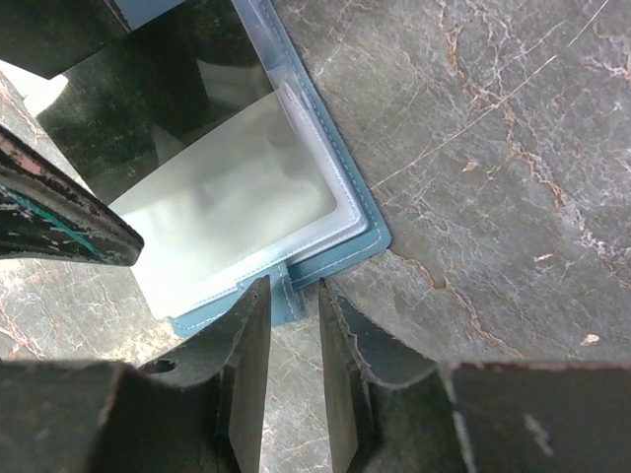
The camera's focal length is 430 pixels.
Q1. Which object has the greater depth, the point at column 138, row 214 or the point at column 30, row 28?
A1. the point at column 138, row 214

Q2. What's the range from the camera to the point at column 182, row 187? Round it.
A2. 16 centimeters

Q3. Camera-to-point at column 458, row 157 range? Round it.
A3. 15 centimeters

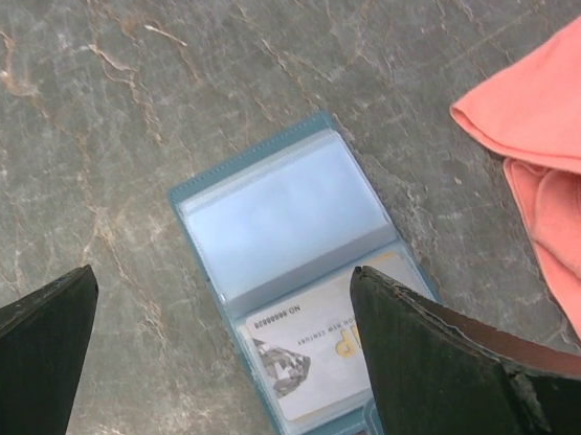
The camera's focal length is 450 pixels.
Q4. Which object has the greater depth, the point at column 115, row 412 or the point at column 379, row 128?
A4. the point at column 379, row 128

Q5. What's the range from the camera to the point at column 495, row 216? Round it.
A5. 25 centimeters

Q6. Camera-to-point at column 261, row 242 range? Round it.
A6. 24 centimeters

